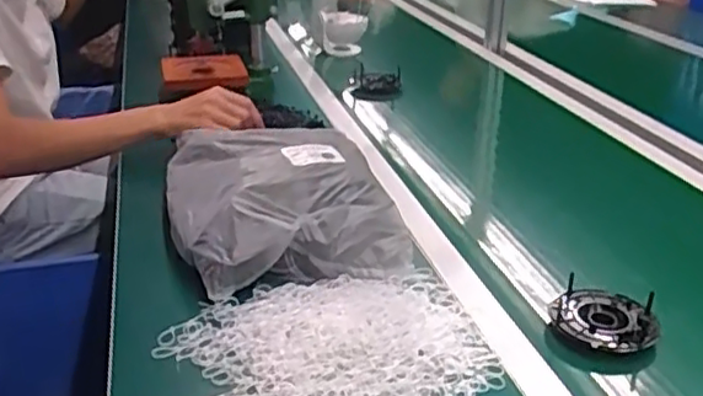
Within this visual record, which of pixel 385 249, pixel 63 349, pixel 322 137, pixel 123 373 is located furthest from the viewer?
pixel 63 349

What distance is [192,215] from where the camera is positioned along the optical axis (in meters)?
0.827

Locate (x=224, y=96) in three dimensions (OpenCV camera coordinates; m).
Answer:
(-0.187, -0.149, 1.096)

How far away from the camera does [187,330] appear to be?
71.6 cm

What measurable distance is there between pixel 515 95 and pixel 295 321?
1164mm

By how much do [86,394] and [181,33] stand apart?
2.726 ft

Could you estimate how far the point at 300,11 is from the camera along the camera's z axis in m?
2.626

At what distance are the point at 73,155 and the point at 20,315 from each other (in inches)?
11.53

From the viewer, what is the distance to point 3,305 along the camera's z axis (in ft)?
3.794

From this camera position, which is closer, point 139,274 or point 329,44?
point 139,274

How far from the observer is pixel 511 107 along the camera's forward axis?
1720mm

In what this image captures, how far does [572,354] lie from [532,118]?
1006mm

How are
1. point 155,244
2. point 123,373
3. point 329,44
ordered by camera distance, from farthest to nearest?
point 329,44 > point 155,244 > point 123,373

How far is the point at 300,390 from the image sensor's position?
630 millimetres

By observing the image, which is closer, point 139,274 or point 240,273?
point 240,273

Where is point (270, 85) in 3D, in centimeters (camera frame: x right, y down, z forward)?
(-15.1, -21.1, 139.3)

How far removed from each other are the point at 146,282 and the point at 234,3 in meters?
0.656

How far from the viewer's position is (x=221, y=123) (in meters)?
1.078

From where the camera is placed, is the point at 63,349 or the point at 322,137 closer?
the point at 322,137

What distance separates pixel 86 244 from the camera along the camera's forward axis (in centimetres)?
129.0

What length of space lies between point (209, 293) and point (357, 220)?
0.595 ft

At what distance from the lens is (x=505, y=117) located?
1.737 metres

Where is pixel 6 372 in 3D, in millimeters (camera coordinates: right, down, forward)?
(-545, 275, 1176)
